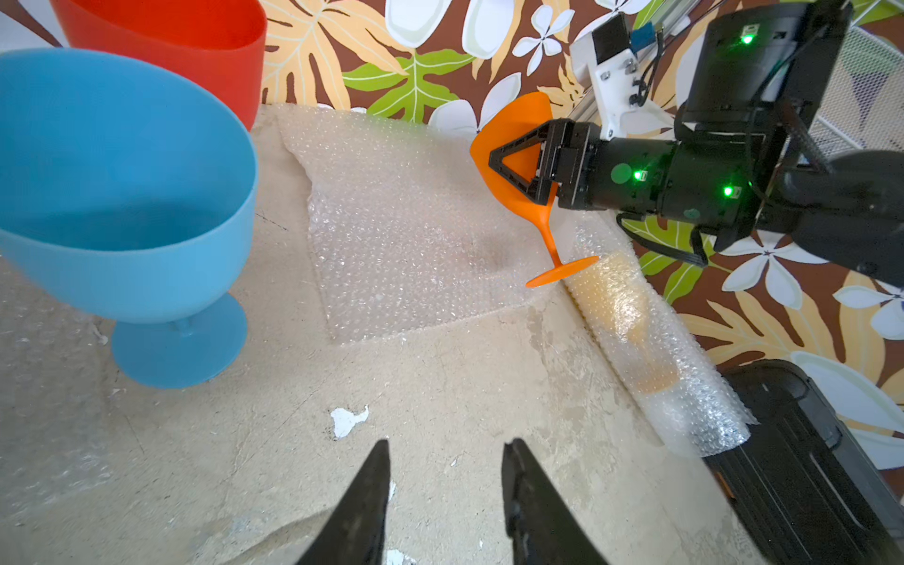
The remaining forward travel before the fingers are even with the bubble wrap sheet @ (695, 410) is 0.200 m.
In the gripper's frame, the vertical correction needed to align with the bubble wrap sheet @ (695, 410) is 0.205 m down.
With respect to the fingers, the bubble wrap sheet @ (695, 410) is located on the right.
